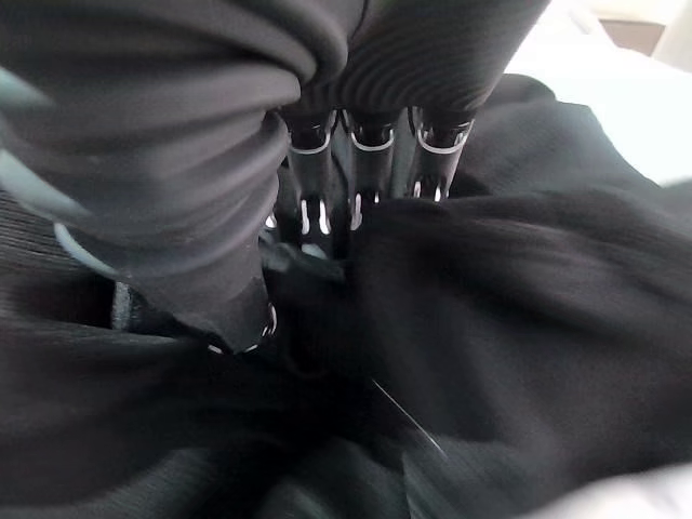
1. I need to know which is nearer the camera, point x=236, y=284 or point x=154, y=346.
point x=236, y=284
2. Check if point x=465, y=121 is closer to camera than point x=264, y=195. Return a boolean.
False
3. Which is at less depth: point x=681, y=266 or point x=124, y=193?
point x=124, y=193
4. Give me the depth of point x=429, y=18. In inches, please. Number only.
2.4
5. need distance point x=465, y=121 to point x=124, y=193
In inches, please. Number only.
3.4
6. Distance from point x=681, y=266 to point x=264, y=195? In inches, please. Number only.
4.7
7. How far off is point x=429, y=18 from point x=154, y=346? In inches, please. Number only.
3.7
